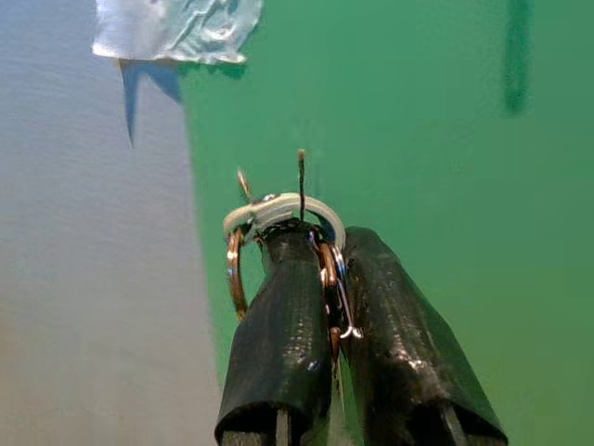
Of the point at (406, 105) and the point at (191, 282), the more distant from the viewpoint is the point at (191, 282).
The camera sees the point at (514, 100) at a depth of 0.131 m.
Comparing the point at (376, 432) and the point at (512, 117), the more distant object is the point at (512, 117).
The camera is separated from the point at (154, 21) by 0.155 m.
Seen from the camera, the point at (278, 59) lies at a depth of 0.148 m.
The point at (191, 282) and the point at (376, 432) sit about 0.141 m from each other.
